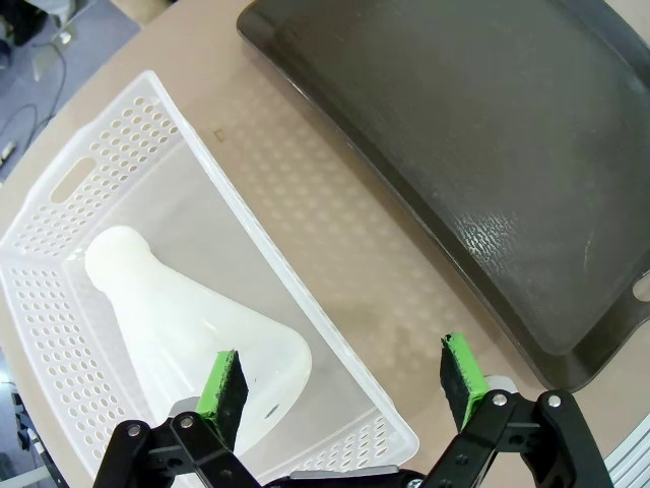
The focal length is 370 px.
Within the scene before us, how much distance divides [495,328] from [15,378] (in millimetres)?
480

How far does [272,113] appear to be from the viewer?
10.81 inches

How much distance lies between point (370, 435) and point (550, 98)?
0.281 meters

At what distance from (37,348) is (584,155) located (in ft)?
1.466

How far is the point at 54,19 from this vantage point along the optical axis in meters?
1.526

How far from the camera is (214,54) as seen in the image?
0.292 m

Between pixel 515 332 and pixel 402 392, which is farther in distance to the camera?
pixel 402 392

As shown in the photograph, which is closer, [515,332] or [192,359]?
[515,332]

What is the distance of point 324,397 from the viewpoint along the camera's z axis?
0.241 metres

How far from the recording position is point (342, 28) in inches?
10.61

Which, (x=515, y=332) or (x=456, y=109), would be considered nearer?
(x=515, y=332)

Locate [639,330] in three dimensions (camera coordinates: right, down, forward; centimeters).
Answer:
(24.7, 6.4, 20.8)

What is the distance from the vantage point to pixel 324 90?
0.264 metres

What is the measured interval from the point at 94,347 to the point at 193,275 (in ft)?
0.395

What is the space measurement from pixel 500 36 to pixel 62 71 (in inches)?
82.06

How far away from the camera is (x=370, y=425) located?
0.227 meters

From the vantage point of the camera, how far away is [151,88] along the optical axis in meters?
0.219

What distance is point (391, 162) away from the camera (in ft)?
0.818

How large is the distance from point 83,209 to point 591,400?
17.19 inches

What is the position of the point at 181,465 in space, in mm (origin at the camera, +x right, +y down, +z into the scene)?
(-43, 66, 93)

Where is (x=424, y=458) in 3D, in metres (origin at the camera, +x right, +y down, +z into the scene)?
(0.071, 0.149, 0.227)
